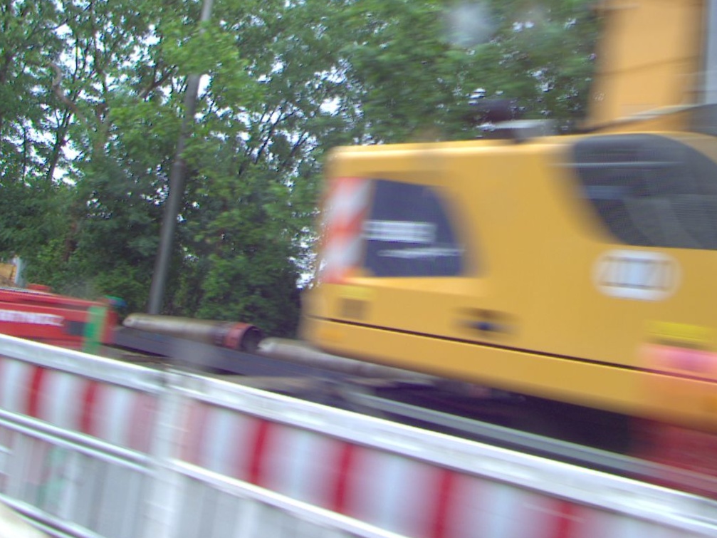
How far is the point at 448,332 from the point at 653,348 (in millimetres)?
918

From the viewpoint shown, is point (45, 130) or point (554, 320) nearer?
point (554, 320)

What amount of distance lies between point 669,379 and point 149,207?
1611 cm

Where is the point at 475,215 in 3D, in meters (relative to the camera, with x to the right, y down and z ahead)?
(0.55, -0.24, 3.31)

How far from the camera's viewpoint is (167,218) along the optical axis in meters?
17.4

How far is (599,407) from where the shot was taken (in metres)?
2.84

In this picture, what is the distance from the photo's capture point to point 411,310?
3.46m

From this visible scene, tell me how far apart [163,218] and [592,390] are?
16.8 meters

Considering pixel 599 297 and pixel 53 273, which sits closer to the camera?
pixel 599 297

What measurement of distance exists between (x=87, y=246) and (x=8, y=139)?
1137 cm

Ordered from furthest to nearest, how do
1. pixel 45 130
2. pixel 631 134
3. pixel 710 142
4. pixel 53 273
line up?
pixel 45 130, pixel 53 273, pixel 710 142, pixel 631 134

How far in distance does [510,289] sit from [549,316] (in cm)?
22

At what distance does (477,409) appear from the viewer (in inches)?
156

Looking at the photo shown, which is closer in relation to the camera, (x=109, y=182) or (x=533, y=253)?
(x=533, y=253)

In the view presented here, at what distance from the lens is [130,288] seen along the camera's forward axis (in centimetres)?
1650

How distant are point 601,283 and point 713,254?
0.42 metres

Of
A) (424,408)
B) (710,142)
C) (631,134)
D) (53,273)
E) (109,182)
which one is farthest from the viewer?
(53,273)

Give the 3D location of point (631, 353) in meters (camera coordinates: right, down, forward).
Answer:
(1.08, 0.32, 2.78)

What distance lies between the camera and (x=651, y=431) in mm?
3257

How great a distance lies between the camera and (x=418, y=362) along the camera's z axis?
11.1 feet

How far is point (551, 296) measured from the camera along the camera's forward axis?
302cm

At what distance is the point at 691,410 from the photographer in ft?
8.54

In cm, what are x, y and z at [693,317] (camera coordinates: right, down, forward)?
(127, 18, 266)
